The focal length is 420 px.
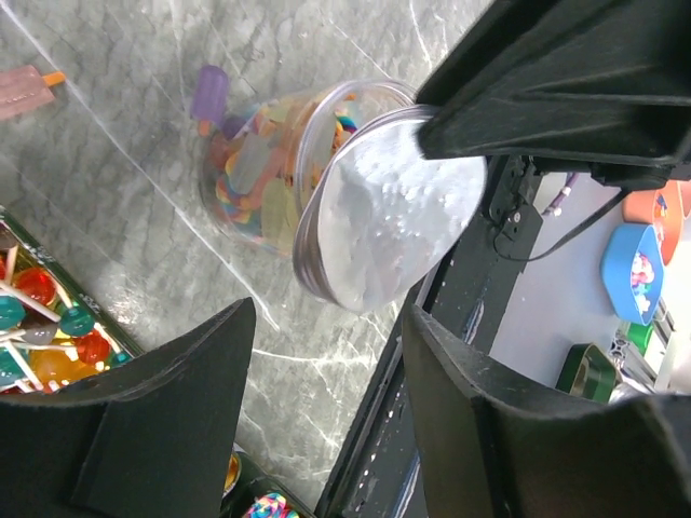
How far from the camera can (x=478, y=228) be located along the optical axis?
0.390 m

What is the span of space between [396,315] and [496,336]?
158 millimetres

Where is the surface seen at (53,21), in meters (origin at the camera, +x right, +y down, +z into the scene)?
(-0.121, -0.101, 0.175)

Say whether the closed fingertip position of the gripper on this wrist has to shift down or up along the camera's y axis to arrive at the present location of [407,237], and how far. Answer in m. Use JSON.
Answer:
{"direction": "up", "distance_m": 0.027}

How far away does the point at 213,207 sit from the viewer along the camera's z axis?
22.5 cm

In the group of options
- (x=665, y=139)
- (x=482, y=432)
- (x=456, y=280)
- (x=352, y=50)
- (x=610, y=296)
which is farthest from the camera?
(x=610, y=296)

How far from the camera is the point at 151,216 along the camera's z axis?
0.697 ft

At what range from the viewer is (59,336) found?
183 millimetres

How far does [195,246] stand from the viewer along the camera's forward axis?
229 mm

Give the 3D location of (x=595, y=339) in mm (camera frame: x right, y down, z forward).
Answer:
(389, 120, 649)

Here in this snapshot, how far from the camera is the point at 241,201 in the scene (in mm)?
196

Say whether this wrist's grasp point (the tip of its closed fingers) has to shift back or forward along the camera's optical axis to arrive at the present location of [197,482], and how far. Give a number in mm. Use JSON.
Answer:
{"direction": "back", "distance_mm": 55}

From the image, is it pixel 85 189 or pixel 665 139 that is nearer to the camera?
pixel 665 139

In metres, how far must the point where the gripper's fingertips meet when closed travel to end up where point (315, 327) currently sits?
0.147

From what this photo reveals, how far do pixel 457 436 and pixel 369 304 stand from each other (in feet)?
0.309

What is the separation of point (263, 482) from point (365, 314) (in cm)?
13.8

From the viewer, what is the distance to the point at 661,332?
862mm

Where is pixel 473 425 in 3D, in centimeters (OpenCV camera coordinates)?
(2.1, 2.7, 6.8)

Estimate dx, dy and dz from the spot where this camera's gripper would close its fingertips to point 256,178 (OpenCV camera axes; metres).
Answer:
(-0.032, -0.054, 0.034)

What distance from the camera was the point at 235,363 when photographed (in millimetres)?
125

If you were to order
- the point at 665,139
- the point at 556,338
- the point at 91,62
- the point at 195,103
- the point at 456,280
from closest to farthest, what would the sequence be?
the point at 665,139
the point at 91,62
the point at 195,103
the point at 456,280
the point at 556,338

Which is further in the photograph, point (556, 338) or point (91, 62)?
point (556, 338)

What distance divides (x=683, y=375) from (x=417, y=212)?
99.0cm

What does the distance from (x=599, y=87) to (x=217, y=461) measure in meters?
0.150

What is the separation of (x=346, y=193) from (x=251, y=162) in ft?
0.206

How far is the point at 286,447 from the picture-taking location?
0.295m
